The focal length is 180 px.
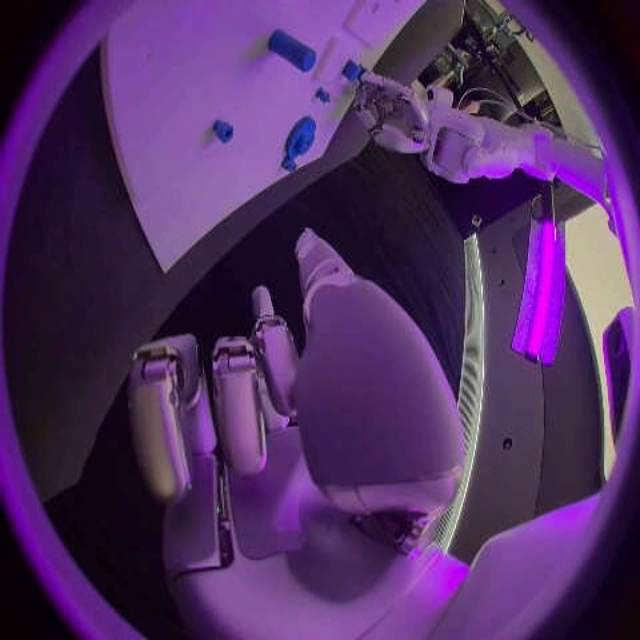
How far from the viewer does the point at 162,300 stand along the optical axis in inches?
8.19

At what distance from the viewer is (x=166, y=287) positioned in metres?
0.205

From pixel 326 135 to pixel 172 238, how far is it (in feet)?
1.065

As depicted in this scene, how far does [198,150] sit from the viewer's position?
0.362ft

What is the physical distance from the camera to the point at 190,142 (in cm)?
9.7

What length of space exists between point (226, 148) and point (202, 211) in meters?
0.069

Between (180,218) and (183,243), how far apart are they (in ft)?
0.130

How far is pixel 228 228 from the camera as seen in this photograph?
28.6cm

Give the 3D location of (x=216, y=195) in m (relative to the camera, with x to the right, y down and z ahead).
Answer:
(-0.120, -0.121, 0.180)

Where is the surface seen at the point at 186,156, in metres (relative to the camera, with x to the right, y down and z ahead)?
(-0.110, -0.110, 0.104)

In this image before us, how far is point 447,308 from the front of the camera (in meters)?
1.527

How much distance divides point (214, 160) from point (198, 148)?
28mm

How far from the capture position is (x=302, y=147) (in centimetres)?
22.9

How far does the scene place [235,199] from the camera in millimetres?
220

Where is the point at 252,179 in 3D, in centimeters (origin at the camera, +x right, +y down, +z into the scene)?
(-9.0, -16.1, 21.9)

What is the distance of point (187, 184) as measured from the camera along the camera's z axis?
0.128 m

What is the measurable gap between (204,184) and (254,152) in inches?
2.83

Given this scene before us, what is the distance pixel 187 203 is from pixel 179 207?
10mm
